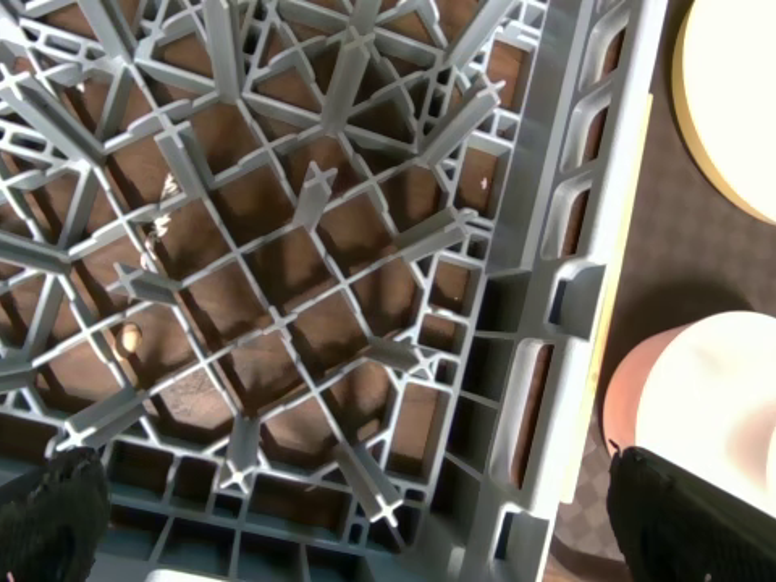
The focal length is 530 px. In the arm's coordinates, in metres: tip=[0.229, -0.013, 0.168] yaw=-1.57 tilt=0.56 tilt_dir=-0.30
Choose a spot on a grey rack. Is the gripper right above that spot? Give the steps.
Grey rack: pixel (451, 524)
Where the gripper would land: (288, 384)
Error right in the picture ≈ 0.075 m
Error up in the picture ≈ -0.064 m
Picture right, in the arm's axes = (cos(yaw), sin(yaw)) = (cos(-1.57), sin(-1.57)) = (0.001, -1.000)
Picture up, in the arm's axes = (-sin(yaw), cos(yaw)) = (1.000, 0.001)
Move = error right * picture right + error up * picture up = 0.075 * (0.001, -1.000) + (-0.064) * (1.000, 0.001) = (-0.064, -0.075) m
New position = tip + move = (0.229, -0.013) + (-0.064, -0.075) = (0.165, -0.088) m
Length of the move = sqrt((-0.064)^2 + (-0.075)^2) = 0.099 m
Lined up (within 0.02 m)? 0.099 >= 0.02, so no
